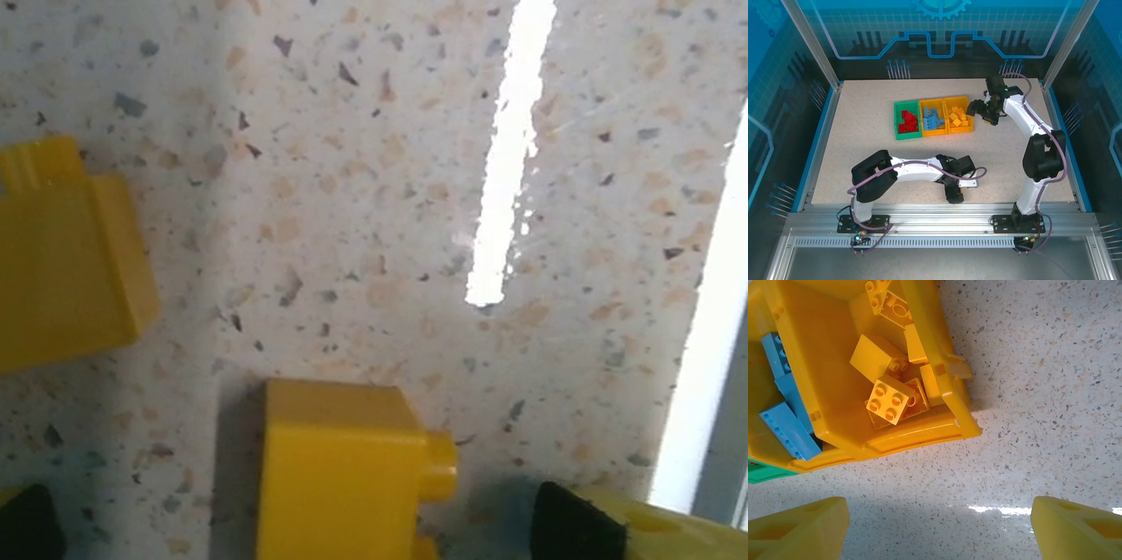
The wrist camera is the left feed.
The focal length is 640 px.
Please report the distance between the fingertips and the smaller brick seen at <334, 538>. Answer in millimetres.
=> 17 mm.
